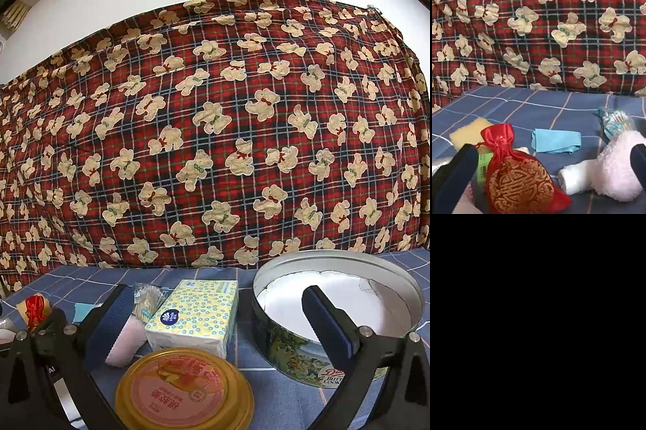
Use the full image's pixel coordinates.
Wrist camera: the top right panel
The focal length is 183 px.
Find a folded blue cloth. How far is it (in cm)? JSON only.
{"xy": [555, 141], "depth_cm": 26.8}
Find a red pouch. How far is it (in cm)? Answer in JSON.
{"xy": [520, 184], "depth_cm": 15.3}
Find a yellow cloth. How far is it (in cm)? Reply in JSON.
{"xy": [467, 133], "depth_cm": 23.7}
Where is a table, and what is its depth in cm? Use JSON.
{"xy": [552, 101], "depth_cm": 42.2}
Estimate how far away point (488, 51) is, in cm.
49.1
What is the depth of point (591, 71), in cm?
42.1
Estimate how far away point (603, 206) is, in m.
0.166
